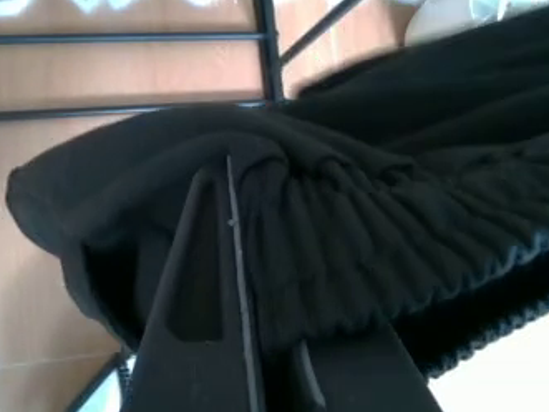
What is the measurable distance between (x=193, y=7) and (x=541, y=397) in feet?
4.349

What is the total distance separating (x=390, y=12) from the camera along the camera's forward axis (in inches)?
57.82

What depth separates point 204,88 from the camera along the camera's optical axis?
125.5cm

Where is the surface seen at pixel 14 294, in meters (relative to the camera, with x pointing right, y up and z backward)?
(-0.535, -0.183, -1.062)

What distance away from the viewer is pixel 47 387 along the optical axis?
1.069m

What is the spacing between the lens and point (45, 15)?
113.6 cm

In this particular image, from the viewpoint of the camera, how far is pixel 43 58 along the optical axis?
1124 mm

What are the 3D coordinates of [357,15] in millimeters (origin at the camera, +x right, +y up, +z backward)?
(209, 491, -1431)

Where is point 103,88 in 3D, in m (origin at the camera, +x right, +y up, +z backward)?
(-0.380, 0.260, -1.167)

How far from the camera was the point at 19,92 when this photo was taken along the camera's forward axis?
1.099 meters

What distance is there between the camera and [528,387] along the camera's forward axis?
148.7cm

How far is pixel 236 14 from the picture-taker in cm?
130.7

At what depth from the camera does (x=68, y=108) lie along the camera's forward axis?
1.128 meters
